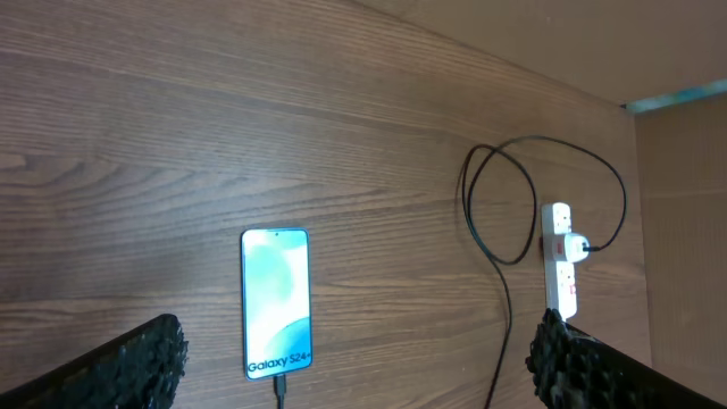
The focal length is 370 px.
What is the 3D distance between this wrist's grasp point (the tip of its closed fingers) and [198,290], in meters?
0.330

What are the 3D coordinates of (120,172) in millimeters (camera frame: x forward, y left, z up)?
(348, 231, 31)

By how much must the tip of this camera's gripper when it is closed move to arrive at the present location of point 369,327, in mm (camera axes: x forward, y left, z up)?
(379, -8, -124)

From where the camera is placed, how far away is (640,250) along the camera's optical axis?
88.9 centimetres

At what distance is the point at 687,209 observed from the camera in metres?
0.838

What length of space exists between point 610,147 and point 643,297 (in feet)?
1.217

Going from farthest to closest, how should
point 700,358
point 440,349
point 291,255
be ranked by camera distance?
point 700,358, point 440,349, point 291,255

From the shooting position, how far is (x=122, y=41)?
358 mm

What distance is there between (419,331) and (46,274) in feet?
1.383

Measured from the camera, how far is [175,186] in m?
0.371

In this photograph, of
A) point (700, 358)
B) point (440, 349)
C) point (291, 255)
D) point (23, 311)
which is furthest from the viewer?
point (700, 358)

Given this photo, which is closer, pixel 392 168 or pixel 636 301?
pixel 392 168

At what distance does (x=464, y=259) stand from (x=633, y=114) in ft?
2.335

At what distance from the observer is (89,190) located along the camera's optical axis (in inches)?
13.13

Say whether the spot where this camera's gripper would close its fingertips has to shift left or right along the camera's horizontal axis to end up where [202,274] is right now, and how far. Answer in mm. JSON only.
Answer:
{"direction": "left", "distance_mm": 165}

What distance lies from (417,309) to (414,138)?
0.246 meters

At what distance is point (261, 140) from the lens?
422 mm

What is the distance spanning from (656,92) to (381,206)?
0.753 meters

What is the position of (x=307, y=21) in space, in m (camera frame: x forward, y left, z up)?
(0.466, 0.073, 0.234)

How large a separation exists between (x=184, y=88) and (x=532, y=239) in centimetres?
59.6

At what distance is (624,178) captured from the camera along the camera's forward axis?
0.872m

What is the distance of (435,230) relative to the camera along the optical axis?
0.547 metres

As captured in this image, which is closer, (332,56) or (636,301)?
(332,56)

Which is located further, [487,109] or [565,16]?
[487,109]

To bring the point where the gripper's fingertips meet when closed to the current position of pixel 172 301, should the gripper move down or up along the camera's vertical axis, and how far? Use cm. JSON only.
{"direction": "down", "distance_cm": 6.1}

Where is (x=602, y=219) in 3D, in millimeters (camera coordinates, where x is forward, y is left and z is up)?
(805, -523, -32)

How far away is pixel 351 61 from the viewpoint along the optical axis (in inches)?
19.52
